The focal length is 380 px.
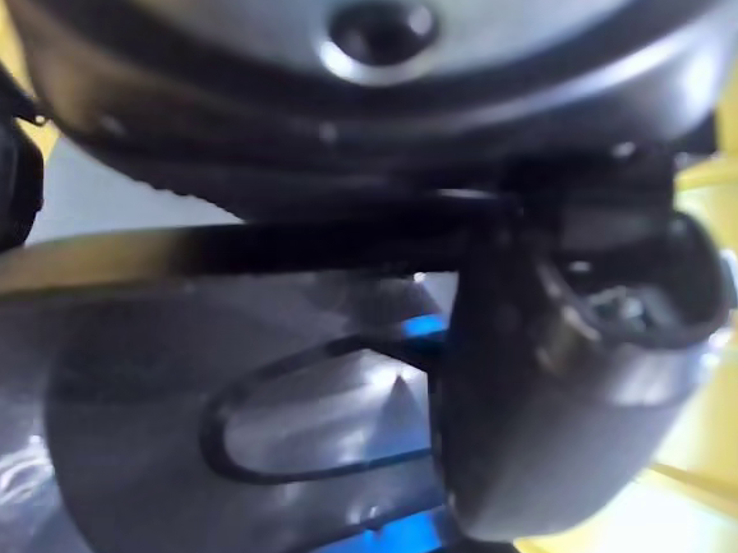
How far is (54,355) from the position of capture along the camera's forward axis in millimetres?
110

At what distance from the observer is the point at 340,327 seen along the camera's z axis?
0.107 m

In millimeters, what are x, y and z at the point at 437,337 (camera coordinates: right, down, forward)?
(18, 16, 100)

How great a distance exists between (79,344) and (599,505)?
0.424 feet

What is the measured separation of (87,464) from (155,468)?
0.025m

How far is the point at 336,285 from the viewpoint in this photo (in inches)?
3.96

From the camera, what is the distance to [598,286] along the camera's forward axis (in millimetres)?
40

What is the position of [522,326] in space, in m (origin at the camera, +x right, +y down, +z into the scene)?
(0.018, 0.006, 0.045)

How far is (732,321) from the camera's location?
0.036 m

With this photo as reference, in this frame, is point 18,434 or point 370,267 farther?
point 18,434

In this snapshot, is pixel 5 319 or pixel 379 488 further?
pixel 379 488

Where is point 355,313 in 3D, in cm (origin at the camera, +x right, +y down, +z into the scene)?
(-0.4, 1.0, 10.5)

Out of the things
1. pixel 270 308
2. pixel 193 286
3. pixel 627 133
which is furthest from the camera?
pixel 270 308

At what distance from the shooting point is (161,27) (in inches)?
1.46

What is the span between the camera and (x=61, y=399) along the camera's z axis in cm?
11.9

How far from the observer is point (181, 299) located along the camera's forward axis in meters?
0.102

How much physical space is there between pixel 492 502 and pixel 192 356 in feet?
0.298

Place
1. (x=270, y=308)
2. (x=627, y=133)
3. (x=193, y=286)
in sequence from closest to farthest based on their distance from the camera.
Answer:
(x=627, y=133), (x=193, y=286), (x=270, y=308)

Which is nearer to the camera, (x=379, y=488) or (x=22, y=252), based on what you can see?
(x=22, y=252)

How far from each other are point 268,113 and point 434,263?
50 millimetres

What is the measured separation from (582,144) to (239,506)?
0.439 ft

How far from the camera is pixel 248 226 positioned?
0.285 ft

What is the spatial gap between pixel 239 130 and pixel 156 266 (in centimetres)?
3.3
